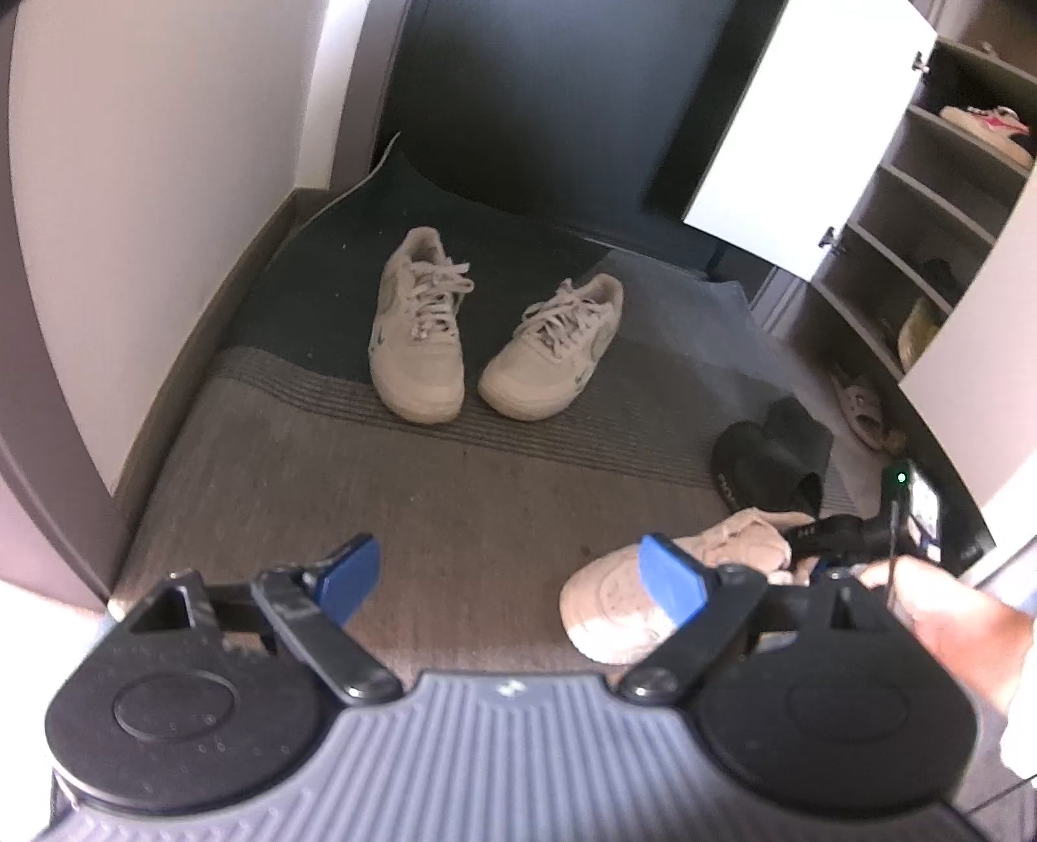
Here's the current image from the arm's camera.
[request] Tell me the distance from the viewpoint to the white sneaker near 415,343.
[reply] 50.6 centimeters
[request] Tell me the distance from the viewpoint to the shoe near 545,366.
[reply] 55.6 centimeters
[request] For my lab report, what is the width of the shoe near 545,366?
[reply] 11.1 centimeters
